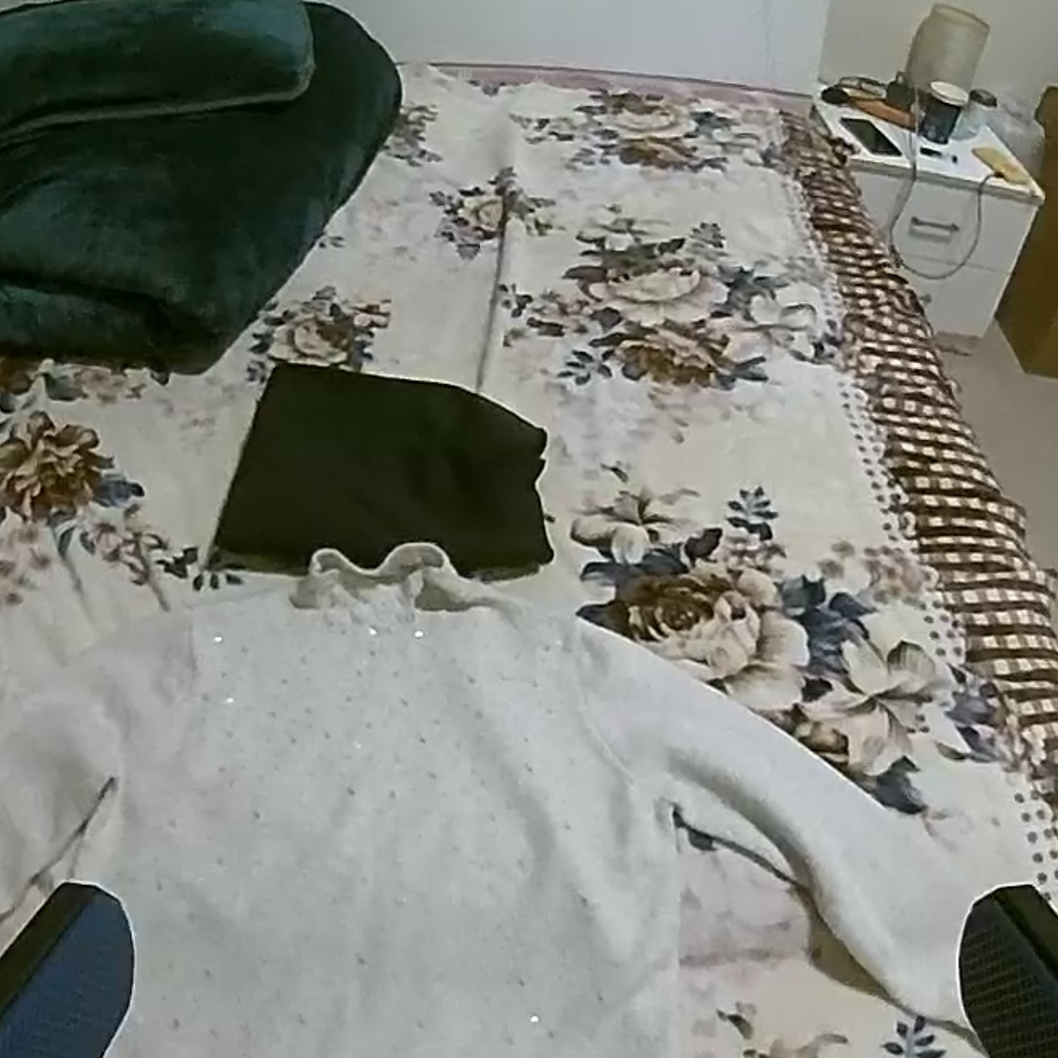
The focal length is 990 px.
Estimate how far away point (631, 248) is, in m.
1.287
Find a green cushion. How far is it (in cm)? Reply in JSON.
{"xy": [23, 71], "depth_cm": 105.8}
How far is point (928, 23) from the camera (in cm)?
168.2
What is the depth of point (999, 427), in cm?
187.4
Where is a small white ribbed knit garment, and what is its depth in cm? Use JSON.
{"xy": [379, 809], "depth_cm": 75.4}
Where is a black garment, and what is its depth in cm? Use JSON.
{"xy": [354, 463], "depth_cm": 93.9}
